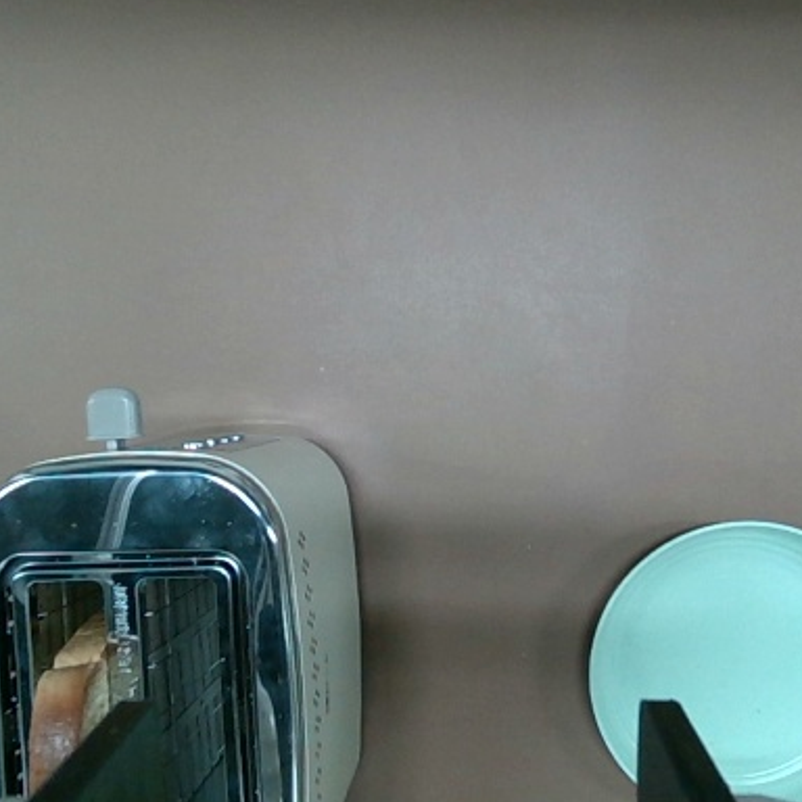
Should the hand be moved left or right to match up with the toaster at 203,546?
left
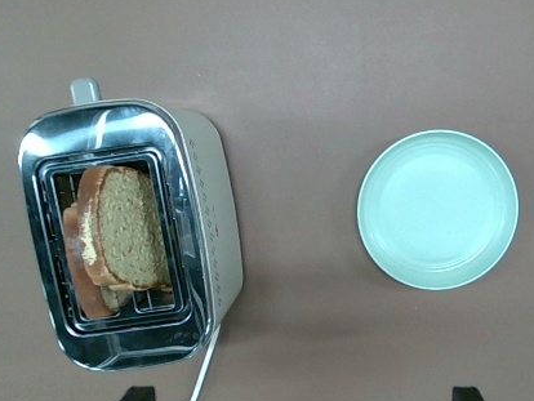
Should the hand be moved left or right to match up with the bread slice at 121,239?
left
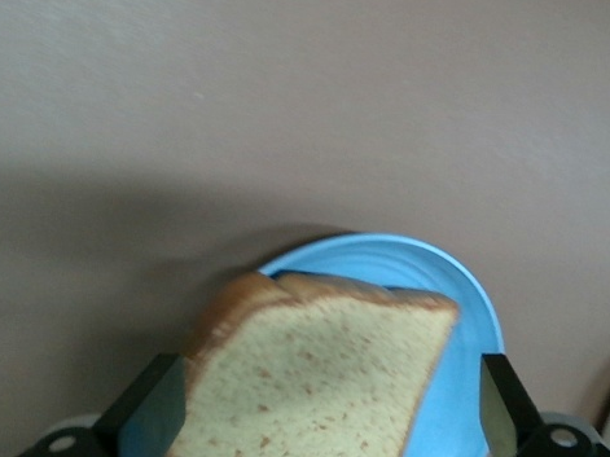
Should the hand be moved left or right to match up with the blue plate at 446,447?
right
